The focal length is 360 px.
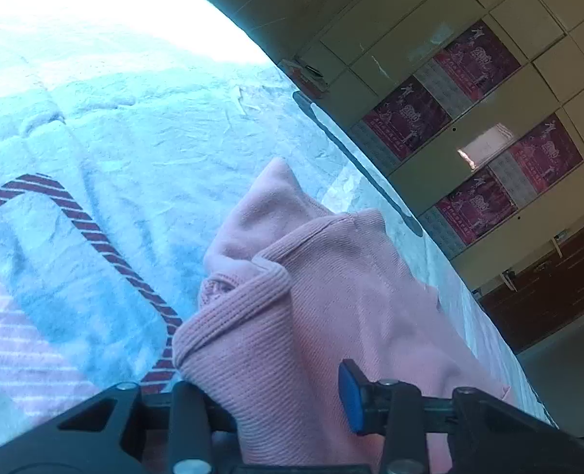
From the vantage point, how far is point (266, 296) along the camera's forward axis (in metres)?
0.11

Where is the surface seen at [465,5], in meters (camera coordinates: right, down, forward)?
(1.042, -1.481, 1.720)

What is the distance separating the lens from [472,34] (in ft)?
5.87

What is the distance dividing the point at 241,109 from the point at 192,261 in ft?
0.61

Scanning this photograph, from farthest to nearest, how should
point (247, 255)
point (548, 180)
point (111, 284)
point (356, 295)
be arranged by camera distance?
point (548, 180)
point (356, 295)
point (247, 255)
point (111, 284)

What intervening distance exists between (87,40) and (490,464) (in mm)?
308

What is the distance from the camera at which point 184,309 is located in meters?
0.14

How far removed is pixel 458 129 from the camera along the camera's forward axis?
2075mm

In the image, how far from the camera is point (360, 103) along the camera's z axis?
221.2 cm

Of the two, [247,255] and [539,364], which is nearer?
[247,255]

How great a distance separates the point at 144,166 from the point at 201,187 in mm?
36

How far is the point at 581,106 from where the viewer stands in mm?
1683

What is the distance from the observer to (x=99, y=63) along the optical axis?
20.3 centimetres

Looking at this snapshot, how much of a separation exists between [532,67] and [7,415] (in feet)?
8.43

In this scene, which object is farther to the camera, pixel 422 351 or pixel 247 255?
pixel 422 351

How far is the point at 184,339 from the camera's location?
98mm

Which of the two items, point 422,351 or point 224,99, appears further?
point 224,99

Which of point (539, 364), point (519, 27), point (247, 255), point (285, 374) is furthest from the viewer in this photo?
point (539, 364)

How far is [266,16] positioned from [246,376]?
159.9 cm

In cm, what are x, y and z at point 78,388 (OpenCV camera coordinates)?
(-6.9, 4.6, 9.3)

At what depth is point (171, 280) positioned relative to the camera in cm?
14.9

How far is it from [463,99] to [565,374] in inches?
99.18

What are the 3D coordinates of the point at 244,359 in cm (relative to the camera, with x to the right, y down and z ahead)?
(-1.4, 3.5, 9.9)
